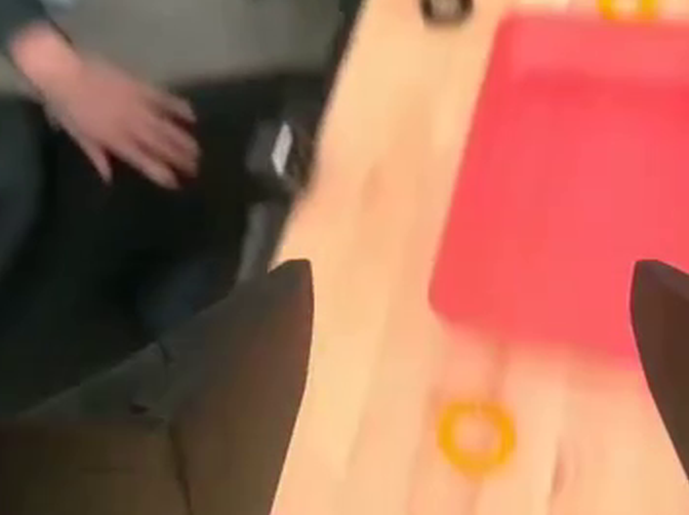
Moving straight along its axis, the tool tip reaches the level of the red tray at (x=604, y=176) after 36.4 centimetres.
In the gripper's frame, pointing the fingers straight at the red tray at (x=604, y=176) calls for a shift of 13.4 centimetres to the right and 11.5 centimetres down.
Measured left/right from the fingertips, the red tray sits 13.4 centimetres to the right.
